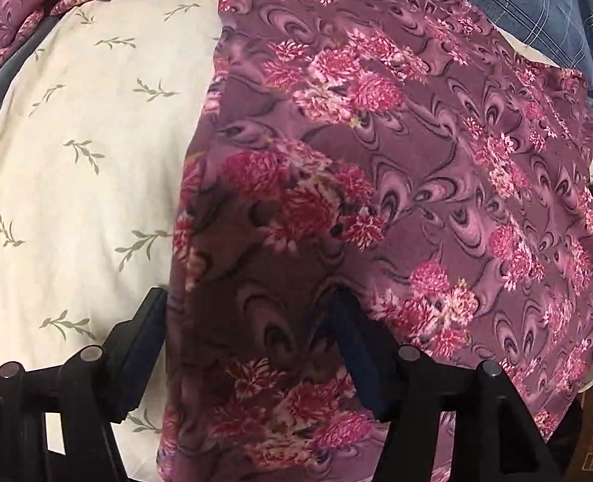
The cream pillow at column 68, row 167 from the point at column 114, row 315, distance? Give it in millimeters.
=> Around 69 mm.
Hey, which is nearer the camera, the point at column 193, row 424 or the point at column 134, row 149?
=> The point at column 193, row 424.
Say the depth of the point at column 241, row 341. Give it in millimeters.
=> Around 102 mm.
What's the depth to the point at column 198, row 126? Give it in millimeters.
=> Around 118 mm.
